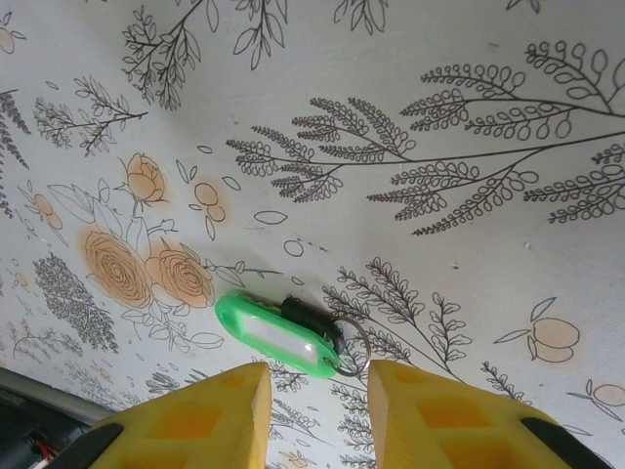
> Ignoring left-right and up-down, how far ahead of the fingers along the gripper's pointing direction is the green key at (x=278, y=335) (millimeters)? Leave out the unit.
30
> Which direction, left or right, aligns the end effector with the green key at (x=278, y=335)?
left
